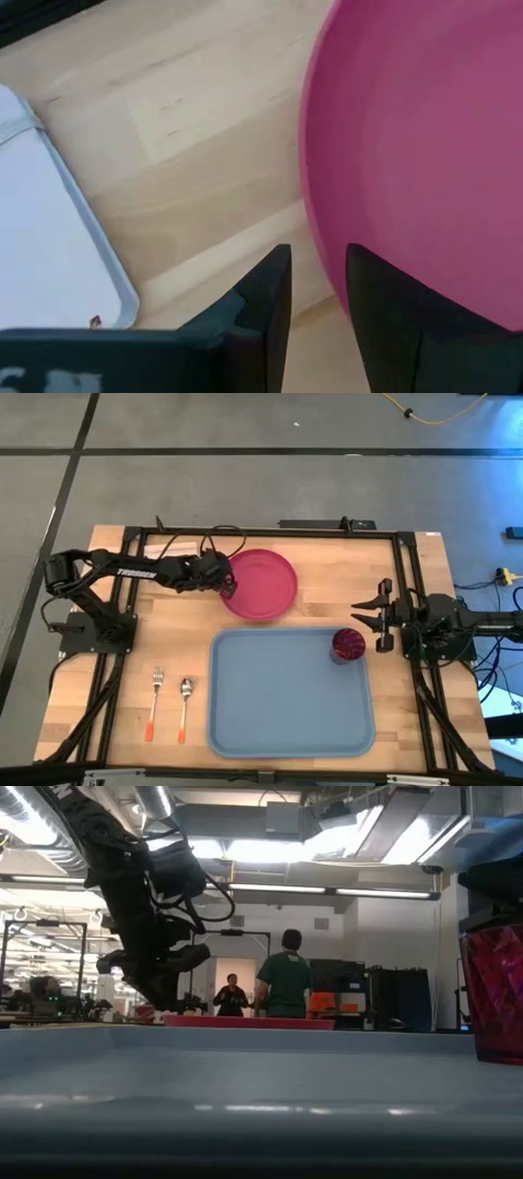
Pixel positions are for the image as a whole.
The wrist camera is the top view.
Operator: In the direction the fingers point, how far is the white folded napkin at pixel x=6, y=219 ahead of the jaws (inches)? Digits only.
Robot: 2.4
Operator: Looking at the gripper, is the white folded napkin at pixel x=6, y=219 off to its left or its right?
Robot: left
